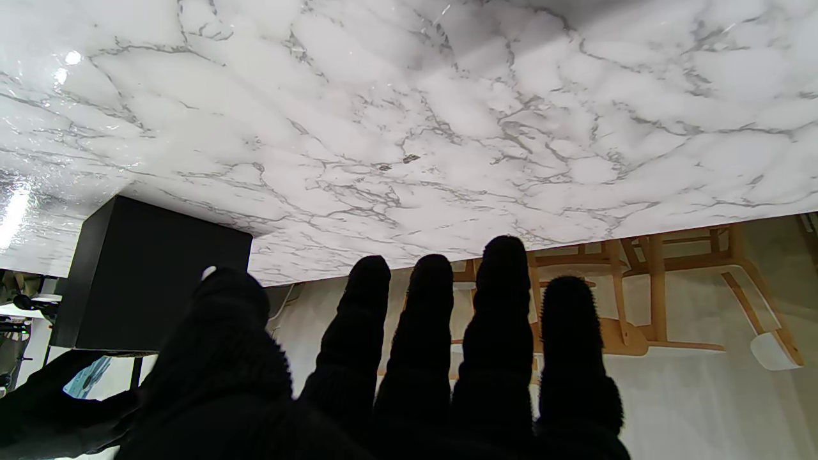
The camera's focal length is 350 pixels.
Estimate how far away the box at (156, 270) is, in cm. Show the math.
Physical size ≈ 14.7 cm
Edges: (132, 353), (174, 212)
Apparent size = √((174 − 132)² + (353 − 212)²) = 147 px
Depth = focal length × physical size ÷ apparent size = 350 × 14.7 ÷ 147 = 35.0 cm
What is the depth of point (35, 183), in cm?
31.8
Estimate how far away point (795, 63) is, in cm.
16.3
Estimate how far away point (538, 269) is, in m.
0.613
